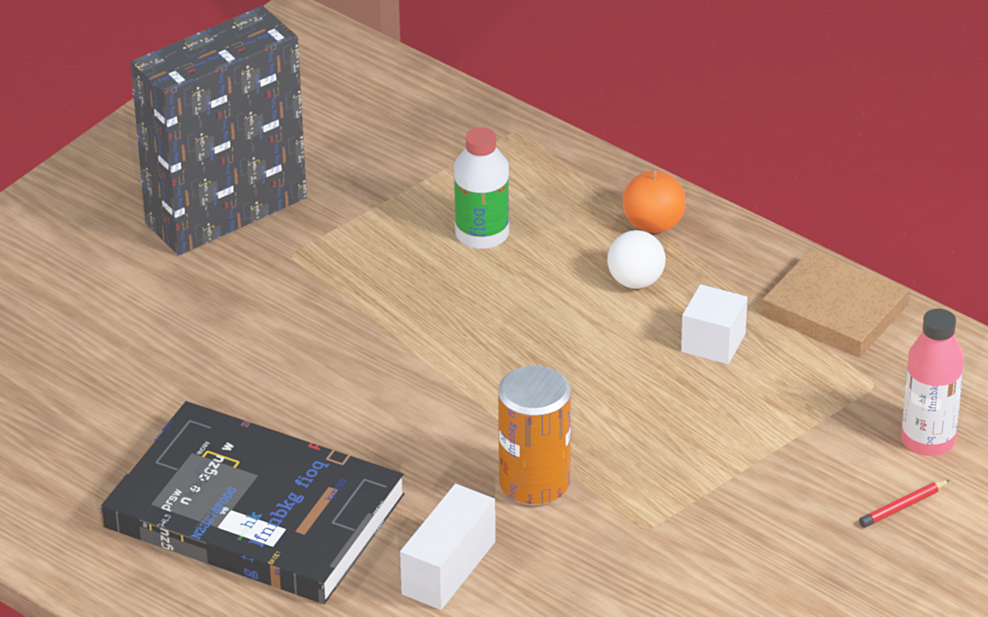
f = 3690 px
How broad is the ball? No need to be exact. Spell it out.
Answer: Six centimetres.
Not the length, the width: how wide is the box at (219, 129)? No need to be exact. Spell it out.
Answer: Seventeen centimetres.
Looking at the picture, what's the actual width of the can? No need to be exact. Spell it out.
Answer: Six centimetres.
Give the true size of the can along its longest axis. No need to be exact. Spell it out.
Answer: Thirteen centimetres.
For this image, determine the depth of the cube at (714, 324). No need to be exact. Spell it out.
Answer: Three hundred fifty-two centimetres.
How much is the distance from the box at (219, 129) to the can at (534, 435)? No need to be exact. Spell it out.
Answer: Fifty centimetres.
